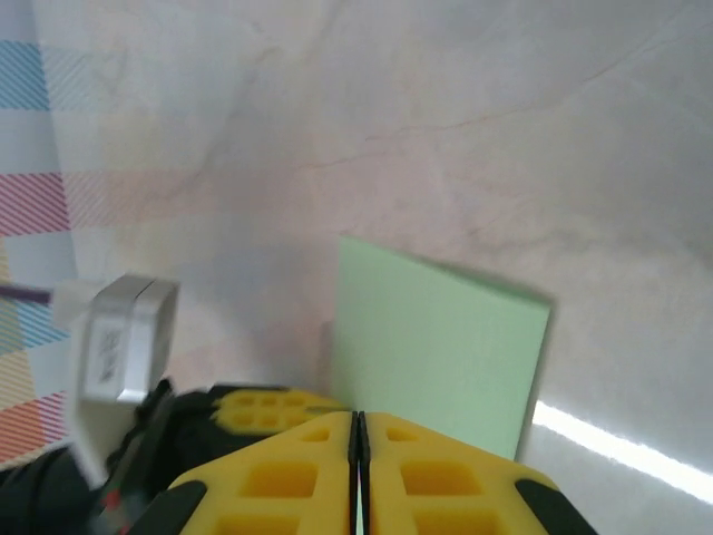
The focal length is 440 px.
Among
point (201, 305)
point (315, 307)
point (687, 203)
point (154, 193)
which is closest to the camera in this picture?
point (687, 203)

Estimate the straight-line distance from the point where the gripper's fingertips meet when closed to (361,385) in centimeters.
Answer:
11.6

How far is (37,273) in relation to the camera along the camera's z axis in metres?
0.653

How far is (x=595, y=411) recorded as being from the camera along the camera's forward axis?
129 millimetres

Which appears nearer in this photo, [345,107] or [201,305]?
[345,107]

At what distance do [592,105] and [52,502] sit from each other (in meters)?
0.238

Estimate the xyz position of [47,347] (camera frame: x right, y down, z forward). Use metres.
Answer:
(-0.479, 0.123, 0.683)

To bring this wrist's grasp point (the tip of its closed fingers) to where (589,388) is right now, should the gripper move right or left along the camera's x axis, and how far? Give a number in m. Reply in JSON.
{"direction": "right", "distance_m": 0.069}

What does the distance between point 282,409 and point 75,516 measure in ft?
0.295

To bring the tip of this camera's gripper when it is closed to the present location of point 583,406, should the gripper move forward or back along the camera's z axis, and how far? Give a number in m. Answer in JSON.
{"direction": "forward", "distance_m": 0.039}

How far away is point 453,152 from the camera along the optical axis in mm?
147

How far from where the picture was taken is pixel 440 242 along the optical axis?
15.8cm

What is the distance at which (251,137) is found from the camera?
0.773 feet

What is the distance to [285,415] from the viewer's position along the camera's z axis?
20.0 centimetres

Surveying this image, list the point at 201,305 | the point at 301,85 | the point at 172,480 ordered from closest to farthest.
the point at 172,480 < the point at 301,85 < the point at 201,305

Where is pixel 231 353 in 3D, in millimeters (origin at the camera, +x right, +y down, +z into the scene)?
(-84, 59, 306)

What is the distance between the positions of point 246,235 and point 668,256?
0.207 metres

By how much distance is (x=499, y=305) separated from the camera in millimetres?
146

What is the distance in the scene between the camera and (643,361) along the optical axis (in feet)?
0.384

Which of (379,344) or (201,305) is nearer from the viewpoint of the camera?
(379,344)

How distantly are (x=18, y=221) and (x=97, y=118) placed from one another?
30.8 cm

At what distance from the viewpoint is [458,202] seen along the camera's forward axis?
15.0 centimetres

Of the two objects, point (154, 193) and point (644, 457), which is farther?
point (154, 193)

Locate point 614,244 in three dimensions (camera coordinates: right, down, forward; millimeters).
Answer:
(71, -7, 117)

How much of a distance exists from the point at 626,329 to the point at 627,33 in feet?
0.248

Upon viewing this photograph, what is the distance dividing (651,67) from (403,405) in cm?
14.5

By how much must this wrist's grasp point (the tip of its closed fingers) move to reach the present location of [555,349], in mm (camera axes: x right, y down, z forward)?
(62, -10, 42)
